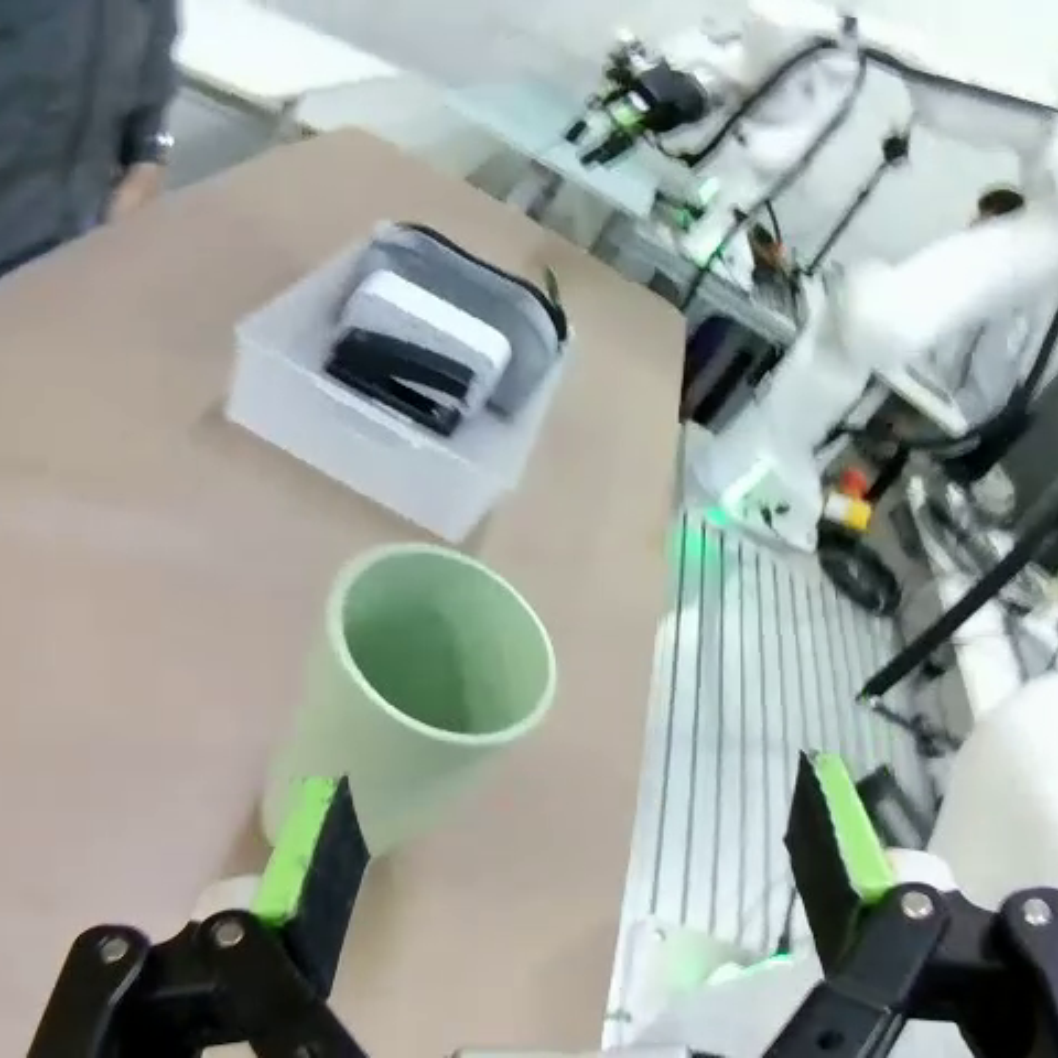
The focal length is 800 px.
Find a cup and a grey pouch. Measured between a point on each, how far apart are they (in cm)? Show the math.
Cup: pixel (433, 671), depth ≈ 34.1 cm
Grey pouch: pixel (501, 298), depth ≈ 65.5 cm
Gap in the image plane ≈ 26.3 cm
Depth gap = 65.5 − 34.1 = 31.4 cm
Total distance = √(gap in the image plane² + depth gap²) = √(26.3² + 31.4²) = 41.0 cm
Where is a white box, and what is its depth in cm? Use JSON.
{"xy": [441, 483], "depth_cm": 52.8}
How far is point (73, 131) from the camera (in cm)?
59.0
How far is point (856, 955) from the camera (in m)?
0.08
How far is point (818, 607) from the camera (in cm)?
104.1
